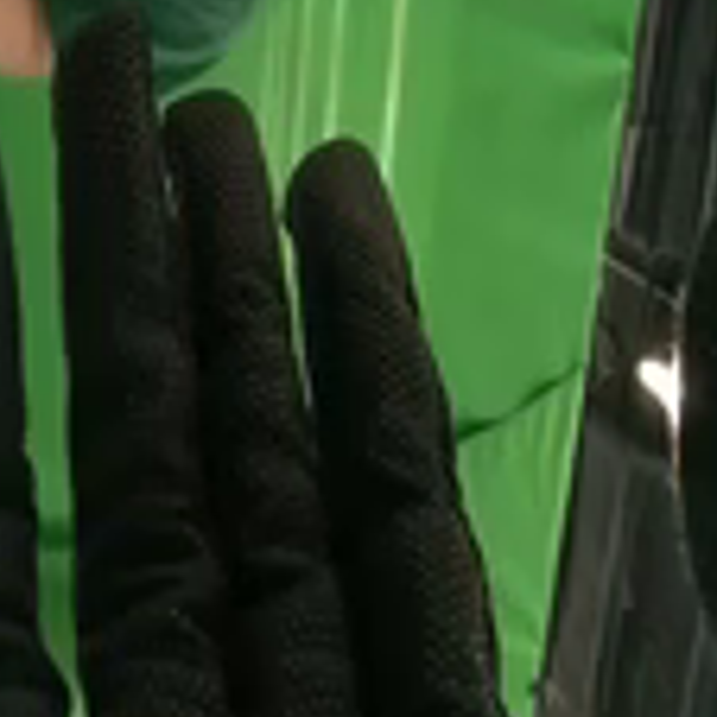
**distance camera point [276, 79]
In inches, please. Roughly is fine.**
53 inches, roughly.

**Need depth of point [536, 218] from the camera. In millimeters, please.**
I'd say 1452 millimeters.

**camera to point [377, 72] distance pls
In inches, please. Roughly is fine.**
Close to 54 inches.

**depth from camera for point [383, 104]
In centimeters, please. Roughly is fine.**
Somewhere near 139 centimeters.

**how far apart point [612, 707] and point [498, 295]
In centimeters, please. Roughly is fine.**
roughly 151 centimeters

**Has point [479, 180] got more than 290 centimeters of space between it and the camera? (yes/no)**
no

